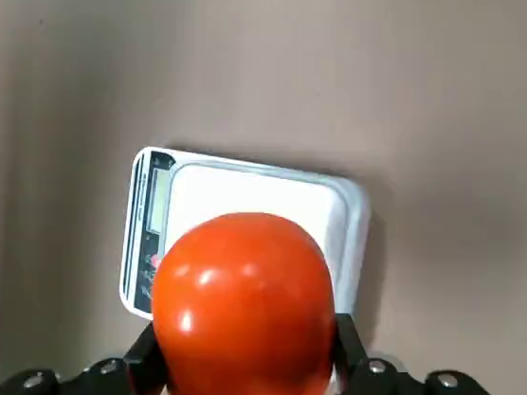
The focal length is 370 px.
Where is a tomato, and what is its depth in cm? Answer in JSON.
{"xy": [244, 321], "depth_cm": 11.5}
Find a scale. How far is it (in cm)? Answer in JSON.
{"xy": [181, 189], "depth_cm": 27.7}
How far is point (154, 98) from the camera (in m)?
0.327
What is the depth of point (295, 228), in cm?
13.6
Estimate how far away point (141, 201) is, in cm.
31.1
